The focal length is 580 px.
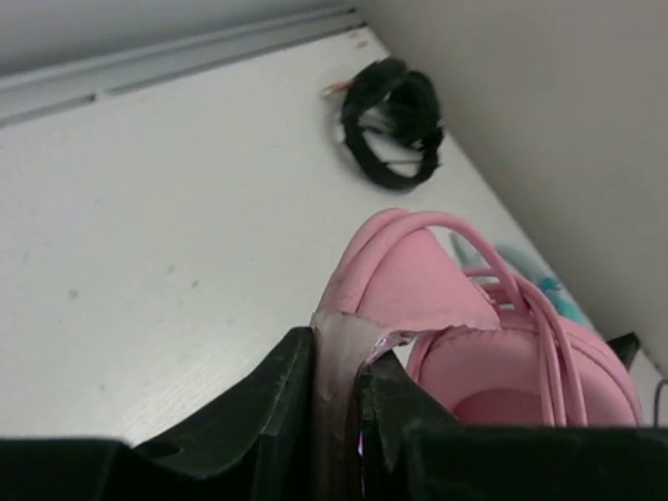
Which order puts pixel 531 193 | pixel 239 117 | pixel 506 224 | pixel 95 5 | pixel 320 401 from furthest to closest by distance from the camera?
pixel 531 193, pixel 506 224, pixel 239 117, pixel 95 5, pixel 320 401

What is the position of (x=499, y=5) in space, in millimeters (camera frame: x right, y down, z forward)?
(248, -367, 867)

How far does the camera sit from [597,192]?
35.33 inches

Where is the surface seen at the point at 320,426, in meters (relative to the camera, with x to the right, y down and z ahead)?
(-0.003, 0.036, 0.116)

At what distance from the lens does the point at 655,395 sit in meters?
0.895

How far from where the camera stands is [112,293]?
1.657 feet

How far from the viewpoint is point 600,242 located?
0.930 m

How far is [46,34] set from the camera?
582mm

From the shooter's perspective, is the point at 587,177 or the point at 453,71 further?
the point at 453,71

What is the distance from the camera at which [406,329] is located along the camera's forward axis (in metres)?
0.130

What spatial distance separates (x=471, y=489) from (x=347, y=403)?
8.5cm

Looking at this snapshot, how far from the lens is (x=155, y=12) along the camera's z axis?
2.188 feet

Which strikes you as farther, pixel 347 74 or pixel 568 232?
pixel 568 232

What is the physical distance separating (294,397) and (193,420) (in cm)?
1.7

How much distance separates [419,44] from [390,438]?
38.63 inches

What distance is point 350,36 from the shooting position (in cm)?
89.7

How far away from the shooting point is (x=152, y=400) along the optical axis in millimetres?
481

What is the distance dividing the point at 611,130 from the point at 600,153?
0.039 m

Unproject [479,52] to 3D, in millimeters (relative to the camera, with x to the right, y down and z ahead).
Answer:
(232, -313, 916)

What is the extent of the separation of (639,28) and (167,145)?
24.96 inches

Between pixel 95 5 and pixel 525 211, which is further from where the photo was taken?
pixel 525 211

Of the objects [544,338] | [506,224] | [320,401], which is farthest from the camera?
[506,224]

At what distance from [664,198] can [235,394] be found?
908 mm
